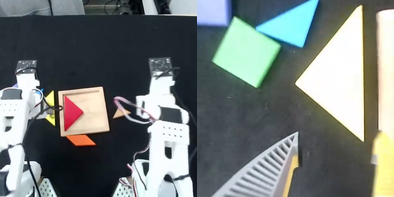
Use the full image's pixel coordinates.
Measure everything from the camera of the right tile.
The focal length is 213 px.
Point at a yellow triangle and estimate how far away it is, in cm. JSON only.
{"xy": [339, 94], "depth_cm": 15.8}
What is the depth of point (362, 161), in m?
0.175
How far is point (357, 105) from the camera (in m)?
0.160
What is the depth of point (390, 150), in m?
0.109
